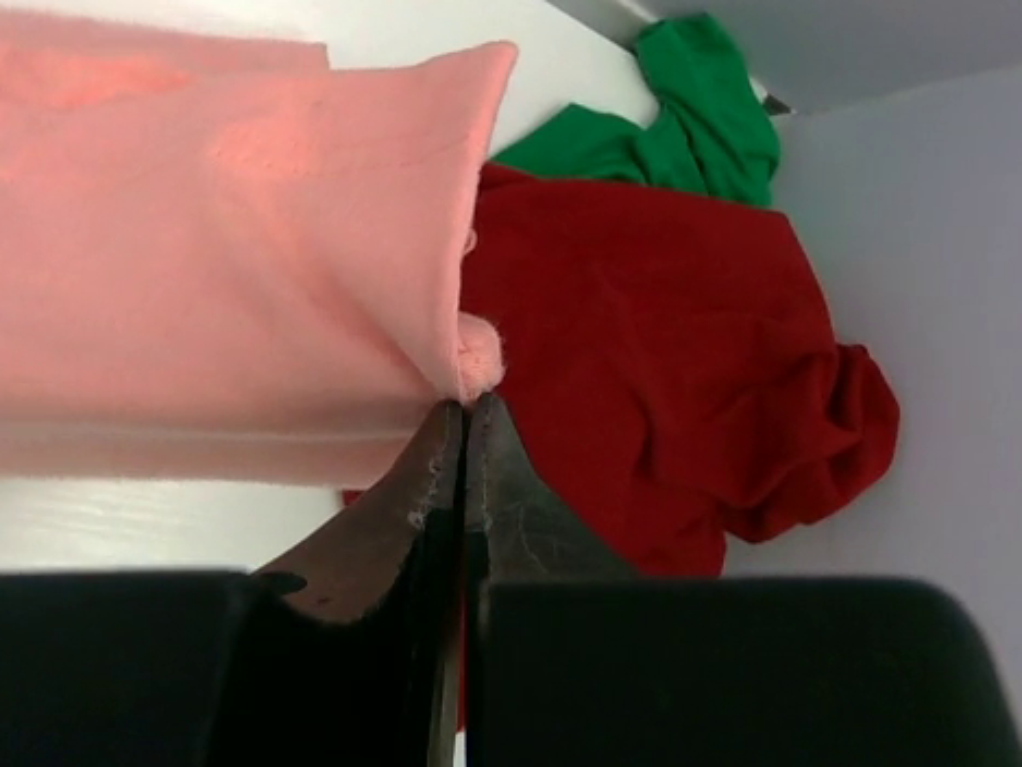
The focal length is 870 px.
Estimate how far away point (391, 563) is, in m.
0.078
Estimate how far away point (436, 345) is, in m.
0.148
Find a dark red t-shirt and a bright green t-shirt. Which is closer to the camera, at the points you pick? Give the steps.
Dark red t-shirt: at (674, 364), depth ≈ 44.0 cm
Bright green t-shirt: at (685, 125), depth ≈ 49.9 cm
Comparison: 44.0 < 49.9
Closer: dark red t-shirt
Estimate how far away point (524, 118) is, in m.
0.453
